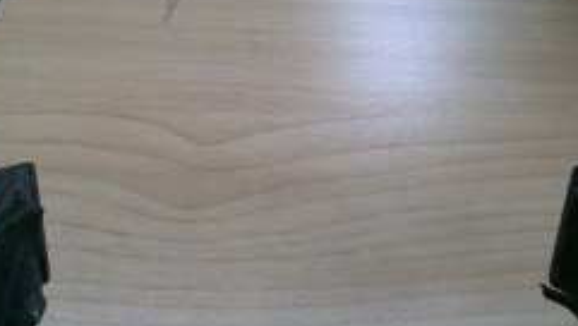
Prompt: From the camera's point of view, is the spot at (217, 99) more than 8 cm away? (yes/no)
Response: Yes

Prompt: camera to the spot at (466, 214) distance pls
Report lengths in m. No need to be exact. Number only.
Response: 0.15

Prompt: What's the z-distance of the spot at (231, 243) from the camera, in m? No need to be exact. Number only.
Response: 0.14

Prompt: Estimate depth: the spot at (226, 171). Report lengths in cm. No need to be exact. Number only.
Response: 15

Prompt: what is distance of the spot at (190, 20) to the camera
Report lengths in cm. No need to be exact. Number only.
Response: 21

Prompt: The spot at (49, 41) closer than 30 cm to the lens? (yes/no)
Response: Yes

